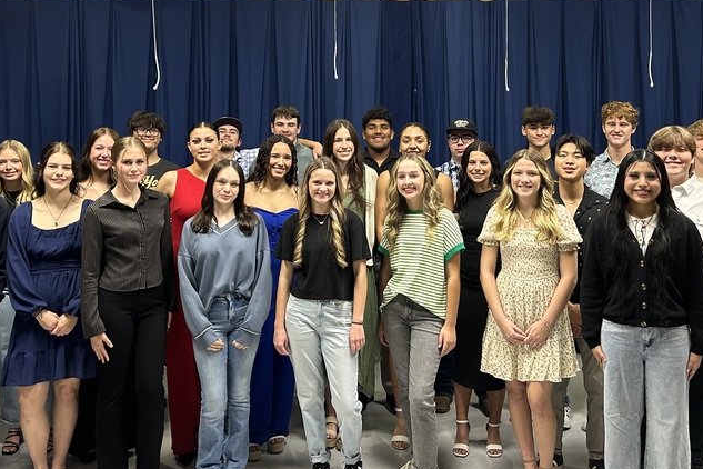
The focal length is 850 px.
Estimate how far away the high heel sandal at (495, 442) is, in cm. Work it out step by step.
Edge pixels: (494, 423), (494, 458)
Physical size across the line of sight ≈ 18.7 cm
Size in pixels = 458 - 423 = 35 px
Depth = focal length × physical size / size in pixels = 850 × 18.7 / 35 = 454.1 cm
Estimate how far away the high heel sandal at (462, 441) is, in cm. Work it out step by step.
Edge pixels: (461, 420), (460, 458)
Physical size across the line of sight ≈ 19.9 cm
Size in pixels = √((461 - 460)² + (458 - 420)²) = 38 px
Depth = focal length × physical size / size in pixels = 850 × 19.9 / 38 = 445.1 cm
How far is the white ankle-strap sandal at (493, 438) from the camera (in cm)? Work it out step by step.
Edge pixels: (494, 424), (494, 458)
Physical size across the line of sight ≈ 18.6 cm
Size in pixels = 458 - 424 = 34 px
Depth = focal length × physical size / size in pixels = 850 × 18.6 / 34 = 465.0 cm
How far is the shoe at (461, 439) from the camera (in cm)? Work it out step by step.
Edge pixels: (461, 420), (460, 458)
Physical size across the line of sight ≈ 19.9 cm
Size in pixels = √((461 - 460)² + (458 - 420)²) = 38 px
Depth = focal length × physical size / size in pixels = 850 × 19.9 / 38 = 445.1 cm
